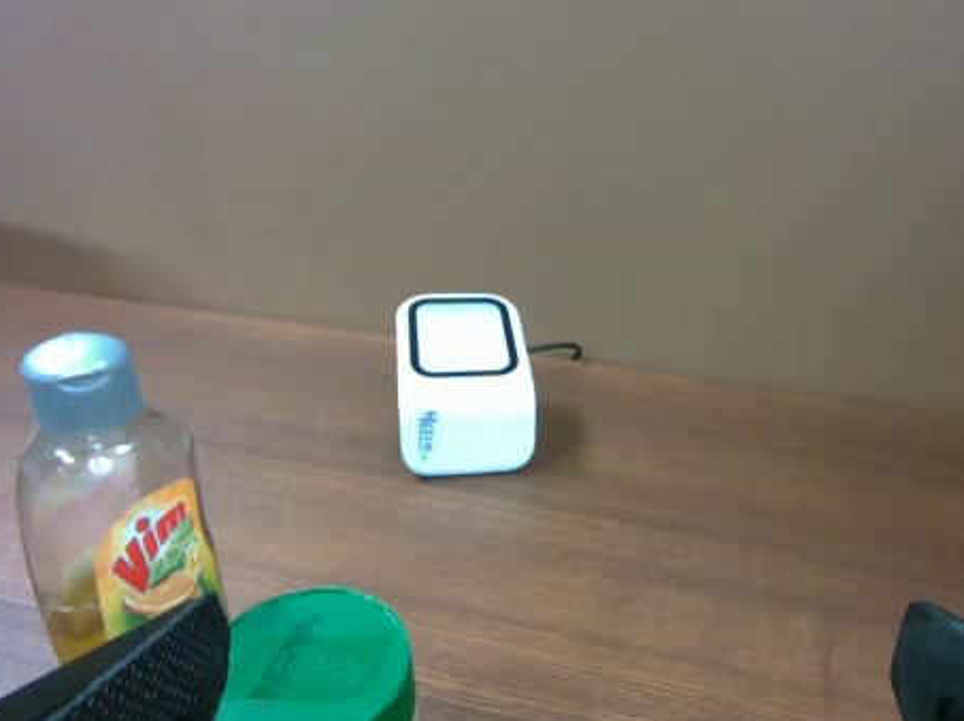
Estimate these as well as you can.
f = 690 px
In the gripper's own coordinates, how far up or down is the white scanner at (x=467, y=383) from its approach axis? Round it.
0.12 metres down

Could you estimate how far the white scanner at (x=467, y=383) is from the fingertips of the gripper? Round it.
0.36 metres

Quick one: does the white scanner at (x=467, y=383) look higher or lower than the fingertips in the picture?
higher

